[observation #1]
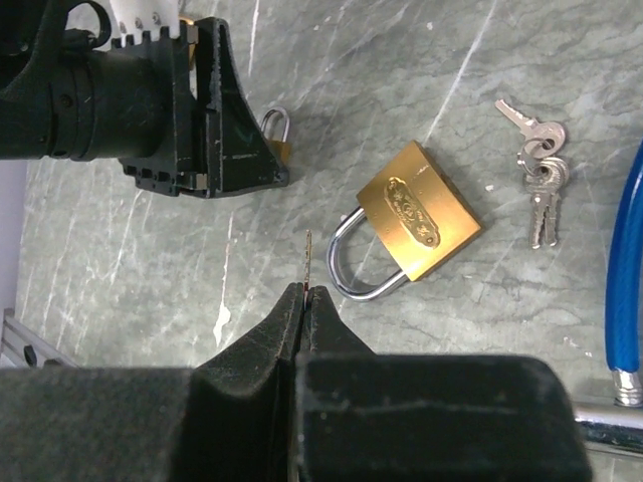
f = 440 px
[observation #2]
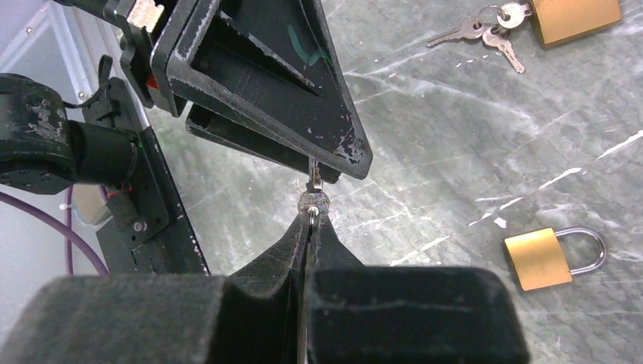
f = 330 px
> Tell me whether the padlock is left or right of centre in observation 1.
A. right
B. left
A.
